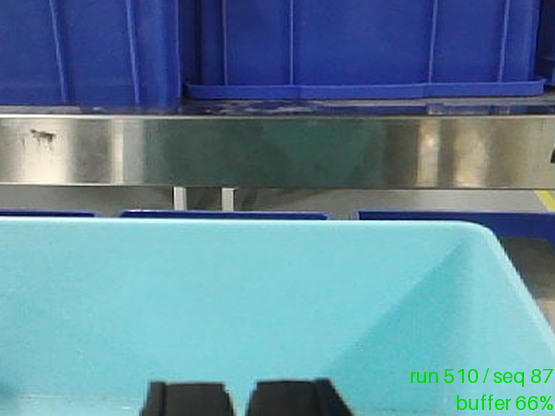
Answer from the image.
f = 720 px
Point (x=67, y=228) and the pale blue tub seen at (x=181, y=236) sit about 6 centimetres from each other.
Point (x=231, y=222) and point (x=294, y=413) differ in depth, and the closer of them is point (x=294, y=413).
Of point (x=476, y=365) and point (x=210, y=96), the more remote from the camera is point (x=210, y=96).
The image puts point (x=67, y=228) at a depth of 35 centimetres.
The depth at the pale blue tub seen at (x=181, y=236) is 34 centimetres.
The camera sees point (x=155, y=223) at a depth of 34 centimetres.
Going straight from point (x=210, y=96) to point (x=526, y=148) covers 31 centimetres.
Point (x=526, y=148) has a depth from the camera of 56 centimetres.
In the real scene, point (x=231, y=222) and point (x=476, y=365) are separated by 13 centimetres, point to point.
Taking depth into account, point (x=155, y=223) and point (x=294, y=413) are 26 centimetres apart.
